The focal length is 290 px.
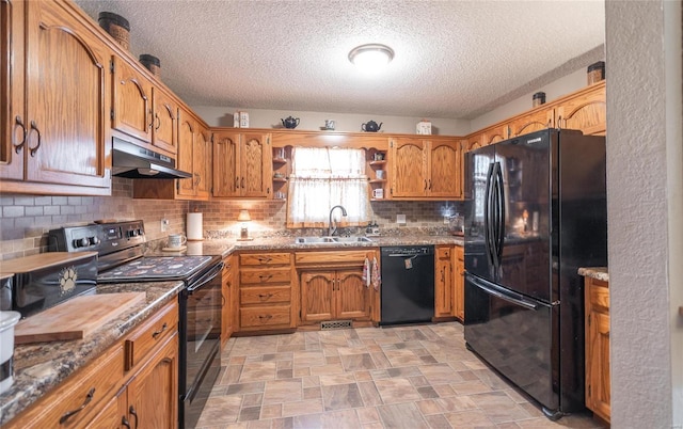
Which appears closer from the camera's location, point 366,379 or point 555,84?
point 366,379

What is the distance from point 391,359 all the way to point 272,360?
997mm

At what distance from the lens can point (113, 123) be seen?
57.4 inches

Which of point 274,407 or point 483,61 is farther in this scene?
point 483,61

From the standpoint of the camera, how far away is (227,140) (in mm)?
3133

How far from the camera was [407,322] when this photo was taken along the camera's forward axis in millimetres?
3129

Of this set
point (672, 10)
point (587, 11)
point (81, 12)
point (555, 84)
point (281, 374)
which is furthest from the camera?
point (555, 84)

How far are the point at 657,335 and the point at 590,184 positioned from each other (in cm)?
143

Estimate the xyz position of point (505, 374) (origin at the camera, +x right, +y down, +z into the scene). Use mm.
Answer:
(1181, 1150, 2078)

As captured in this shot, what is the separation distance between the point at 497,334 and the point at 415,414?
878mm

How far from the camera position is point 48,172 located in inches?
41.6

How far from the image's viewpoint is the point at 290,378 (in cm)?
215

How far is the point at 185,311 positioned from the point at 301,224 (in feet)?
6.76

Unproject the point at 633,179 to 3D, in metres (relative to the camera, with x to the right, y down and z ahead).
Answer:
(0.72, -0.09, 0.71)

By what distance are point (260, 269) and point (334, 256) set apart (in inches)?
29.4

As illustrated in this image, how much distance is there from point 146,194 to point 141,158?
748 mm

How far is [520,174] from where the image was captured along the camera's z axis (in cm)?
191

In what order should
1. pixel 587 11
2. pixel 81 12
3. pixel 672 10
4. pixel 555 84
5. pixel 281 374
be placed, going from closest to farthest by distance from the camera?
pixel 672 10 < pixel 81 12 < pixel 587 11 < pixel 281 374 < pixel 555 84

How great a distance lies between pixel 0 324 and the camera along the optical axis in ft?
1.85

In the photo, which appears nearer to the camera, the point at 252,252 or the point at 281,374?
the point at 281,374

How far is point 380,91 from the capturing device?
2922 mm

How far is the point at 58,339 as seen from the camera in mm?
826

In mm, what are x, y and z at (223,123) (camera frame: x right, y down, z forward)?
(-1394, -1078, 3406)
